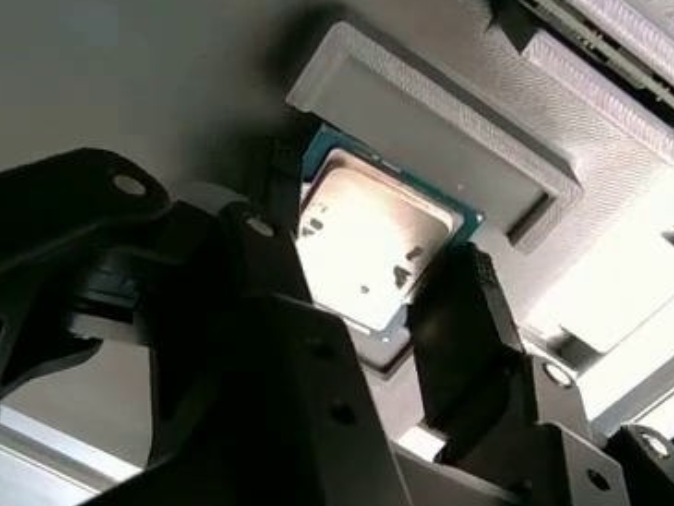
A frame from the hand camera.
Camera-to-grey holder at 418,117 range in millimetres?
About 140mm from the camera.
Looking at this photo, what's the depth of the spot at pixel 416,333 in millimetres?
It's 156mm away.
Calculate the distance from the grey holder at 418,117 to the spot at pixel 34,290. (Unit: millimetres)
Best guess: 77mm.
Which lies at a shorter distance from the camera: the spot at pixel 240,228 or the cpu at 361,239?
The spot at pixel 240,228.
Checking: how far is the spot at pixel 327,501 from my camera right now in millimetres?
Maybe 67mm.
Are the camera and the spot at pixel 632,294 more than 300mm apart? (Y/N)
N.
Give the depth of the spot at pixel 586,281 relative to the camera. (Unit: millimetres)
Close to 177mm.
